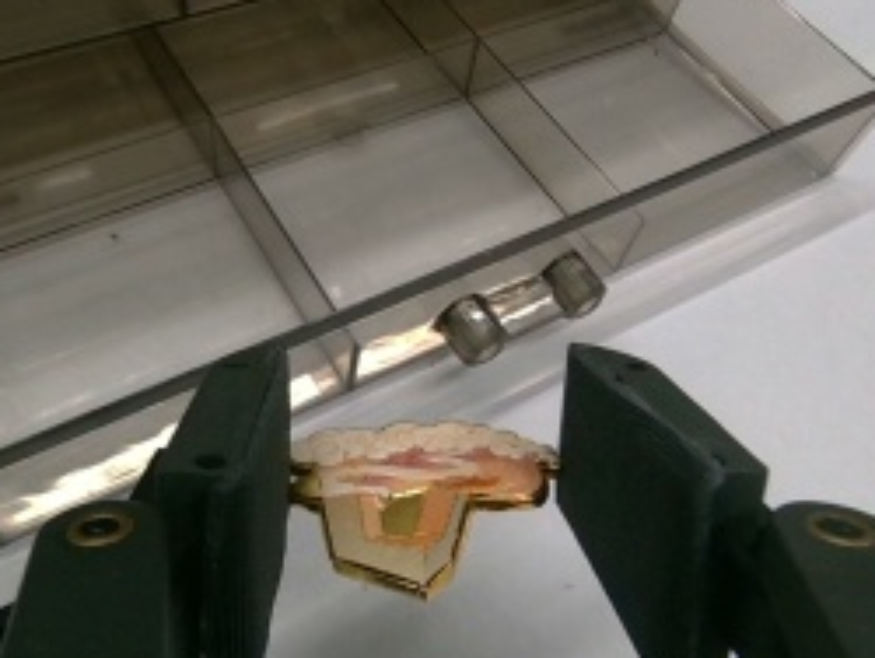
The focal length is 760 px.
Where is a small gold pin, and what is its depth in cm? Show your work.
Position in the image: (397, 481)
Endpoints: (423, 425), (423, 596)
Size in pixels = 596 − 425 = 171 px
Actual size ≈ 2.2 cm
Depth = focal length × actual size ÷ size in pixels = 760 × 2.2 ÷ 171 = 9.8 cm
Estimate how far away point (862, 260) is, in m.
0.188
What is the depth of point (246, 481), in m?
0.075
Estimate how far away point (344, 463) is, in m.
0.095
